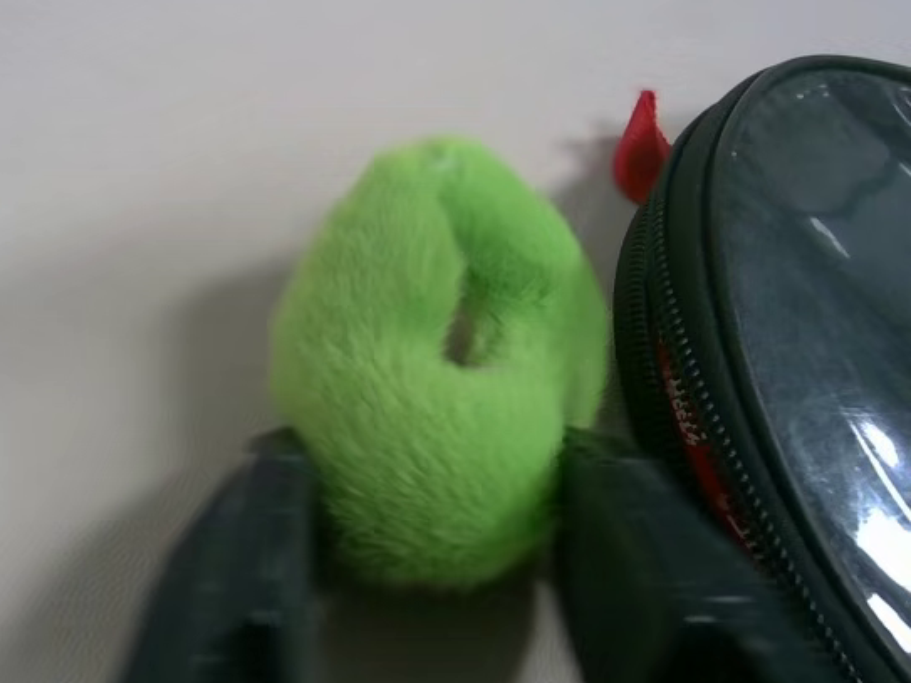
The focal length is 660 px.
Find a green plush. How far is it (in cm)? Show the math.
Location: (433, 361)
Edges: (362, 174), (530, 555)
Span in pixels = √((530 − 362)² + (555 − 174)²) = 416 px
Actual span ≈ 5.7 cm
Distance = focal length × actual span ÷ span in pixels = 660 × 5.7 ÷ 416 = 9.0 cm
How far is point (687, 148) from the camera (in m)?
0.113
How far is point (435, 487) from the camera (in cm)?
7.8
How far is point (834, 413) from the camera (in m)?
0.106
